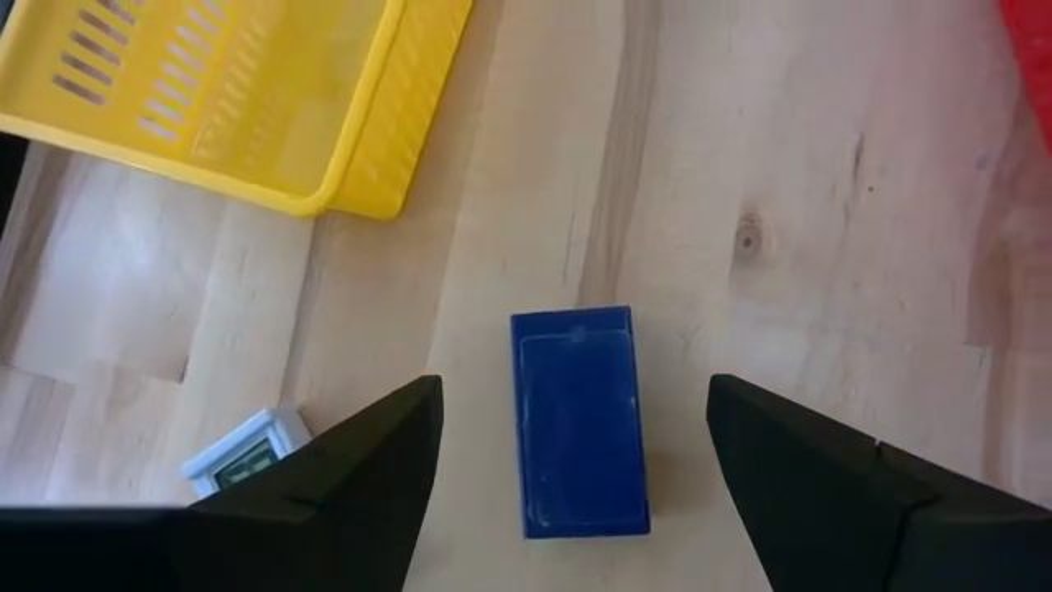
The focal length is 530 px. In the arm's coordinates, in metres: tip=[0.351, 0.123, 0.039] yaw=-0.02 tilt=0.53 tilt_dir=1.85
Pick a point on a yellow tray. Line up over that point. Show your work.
Yellow tray: pixel (257, 97)
Going straight down, the gripper lands at: (590, 391)
Error right in the image ≈ -0.116 m
Error up in the image ≈ 0.103 m
Image right, in the arm's axes = (cos(yaw), sin(yaw)) = (cos(-0.02), sin(-0.02)) = (1.000, -0.020)
Image up, in the arm's axes = (-sin(yaw), cos(yaw)) = (0.020, 1.000)
Move = error right · image right + error up · image up = -0.116 · (1.000, -0.020) + 0.103 · (0.020, 1.000) = (-0.114, 0.105) m
New position = tip + move = (0.351, 0.123) + (-0.114, 0.105) = (0.237, 0.228) m
Distance to move = √((-0.114)² + 0.105²) = 0.155 m
Already lined up (within 0.02 m)? 0.155 ≥ 0.02, so no
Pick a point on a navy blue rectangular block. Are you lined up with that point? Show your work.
Navy blue rectangular block: pixel (582, 474)
Going straight down, the gripper lands at: (590, 391)
Error right in the image ≈ -0.003 m
Error up in the image ≈ -0.021 m
Image right, in the arm's axes = (cos(yaw), sin(yaw)) = (cos(-0.02), sin(-0.02)) = (1.000, -0.020)
Image up, in the arm's axes = (-sin(yaw), cos(yaw)) = (0.020, 1.000)
Move = error right · image right + error up · image up = -0.003 · (1.000, -0.020) + (-0.021) · (0.020, 1.000) = (-0.003, -0.021) m
New position = tip + move = (0.351, 0.123) + (-0.003, -0.021) = (0.348, 0.102) m
Distance to move = √((-0.003)² + (-0.021)²) = 0.021 m
Lined up (within 0.02 m)? 0.021 ≥ 0.02, so no
